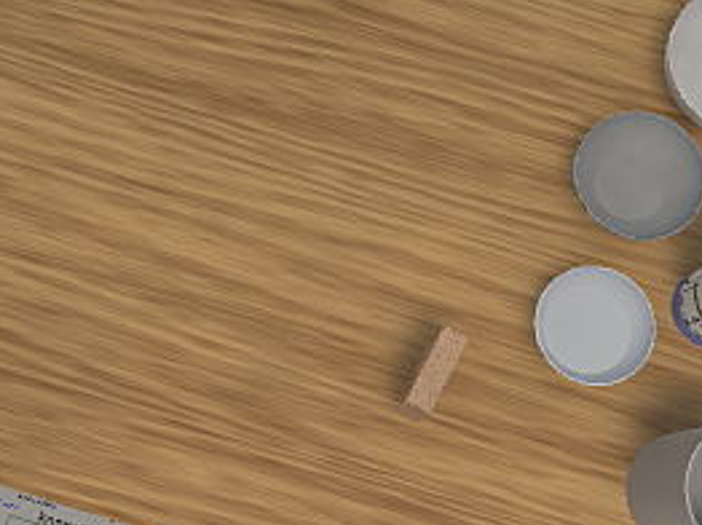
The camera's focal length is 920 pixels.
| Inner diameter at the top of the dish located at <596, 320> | 0.086m |
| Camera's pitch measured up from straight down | 15 deg |
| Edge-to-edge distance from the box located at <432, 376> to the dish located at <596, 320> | 0.060m |
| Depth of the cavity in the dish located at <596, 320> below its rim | 0.019m |
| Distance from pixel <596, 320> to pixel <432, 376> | 0.162m |
